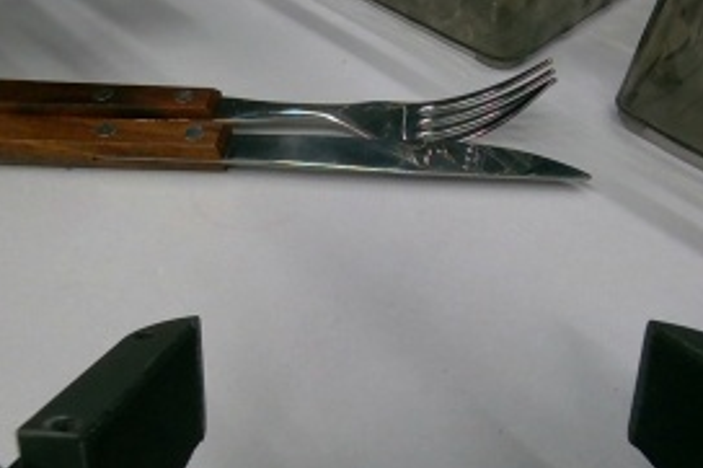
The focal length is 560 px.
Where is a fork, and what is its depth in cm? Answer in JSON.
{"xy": [456, 117], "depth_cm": 17.7}
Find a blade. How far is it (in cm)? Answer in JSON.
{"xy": [314, 153], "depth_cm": 16.8}
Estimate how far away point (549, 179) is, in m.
0.164
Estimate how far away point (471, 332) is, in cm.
13.7
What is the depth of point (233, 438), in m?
0.123
